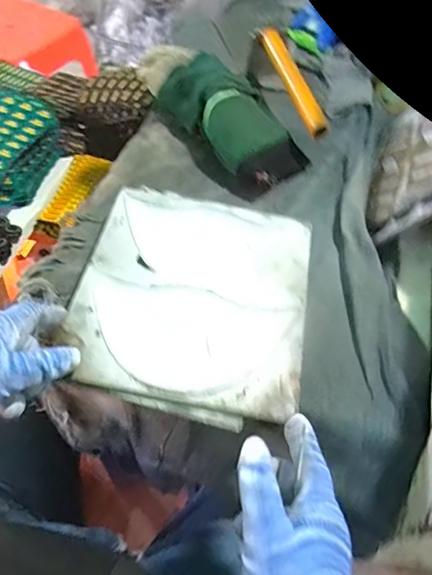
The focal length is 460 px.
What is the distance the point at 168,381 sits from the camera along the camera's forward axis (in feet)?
1.217

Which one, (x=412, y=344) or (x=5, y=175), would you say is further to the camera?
(x=5, y=175)

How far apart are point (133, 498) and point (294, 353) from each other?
2.593ft

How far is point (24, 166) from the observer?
79.2 centimetres

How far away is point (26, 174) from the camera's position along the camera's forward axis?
0.803 meters

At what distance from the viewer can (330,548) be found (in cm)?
26.6

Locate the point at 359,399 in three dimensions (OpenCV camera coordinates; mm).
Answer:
(130, 101, 414)

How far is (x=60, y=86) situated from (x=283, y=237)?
760 mm

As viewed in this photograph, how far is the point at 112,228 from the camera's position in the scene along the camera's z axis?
1.512 ft

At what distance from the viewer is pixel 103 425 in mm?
536

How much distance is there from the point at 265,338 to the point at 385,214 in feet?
0.713

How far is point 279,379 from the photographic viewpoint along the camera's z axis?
14.95 inches

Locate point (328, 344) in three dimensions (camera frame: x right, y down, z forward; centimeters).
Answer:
(10.9, 5.5, 44.2)

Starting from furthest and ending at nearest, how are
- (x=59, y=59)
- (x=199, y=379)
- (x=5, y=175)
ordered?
(x=59, y=59) → (x=5, y=175) → (x=199, y=379)

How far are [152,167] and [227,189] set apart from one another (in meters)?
0.099

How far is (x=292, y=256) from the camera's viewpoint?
0.460 meters

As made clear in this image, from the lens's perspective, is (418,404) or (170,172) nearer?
(418,404)

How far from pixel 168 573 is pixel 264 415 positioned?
197 mm

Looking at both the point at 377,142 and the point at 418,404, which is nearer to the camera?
the point at 418,404

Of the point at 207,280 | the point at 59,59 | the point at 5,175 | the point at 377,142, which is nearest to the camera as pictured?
the point at 207,280

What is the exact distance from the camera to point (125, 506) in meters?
1.015

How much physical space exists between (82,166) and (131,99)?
0.156m

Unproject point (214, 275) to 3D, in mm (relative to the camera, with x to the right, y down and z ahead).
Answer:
(-1, -11, 444)
